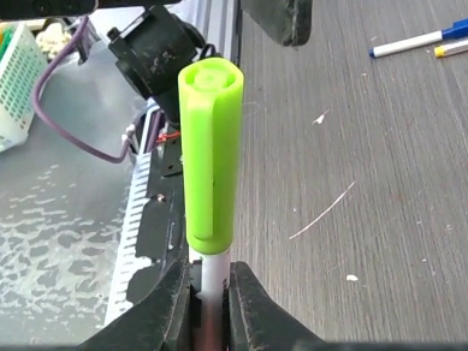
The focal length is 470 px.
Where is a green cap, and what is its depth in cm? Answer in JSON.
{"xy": [212, 82], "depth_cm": 8.8}
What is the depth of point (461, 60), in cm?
45.4
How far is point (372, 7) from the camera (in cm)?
55.8
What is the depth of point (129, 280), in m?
0.50
